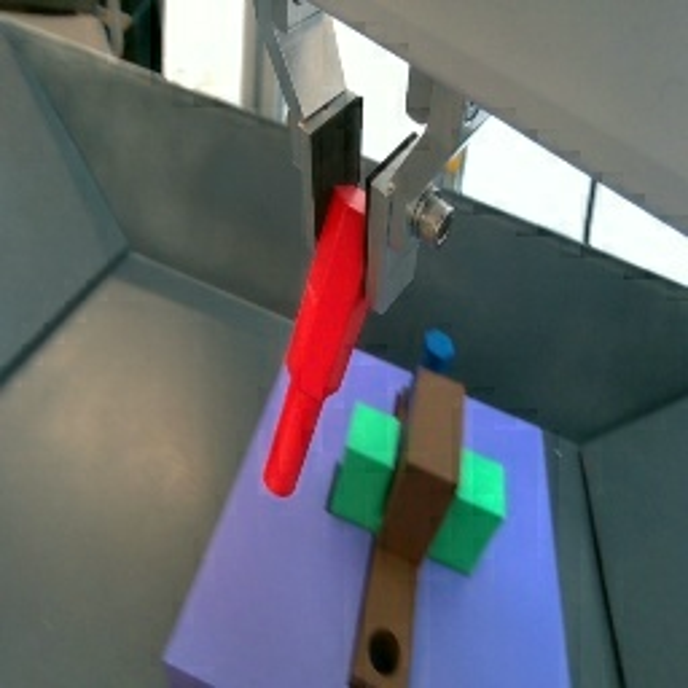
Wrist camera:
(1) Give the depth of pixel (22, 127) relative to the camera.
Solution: Roughly 42.3cm
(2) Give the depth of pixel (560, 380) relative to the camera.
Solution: Roughly 43.3cm
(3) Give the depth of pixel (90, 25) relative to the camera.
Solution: Roughly 148.0cm
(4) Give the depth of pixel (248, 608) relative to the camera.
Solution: Roughly 24.4cm
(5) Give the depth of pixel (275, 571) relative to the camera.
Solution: Roughly 26.0cm
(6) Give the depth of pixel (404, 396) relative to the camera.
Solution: Roughly 35.3cm
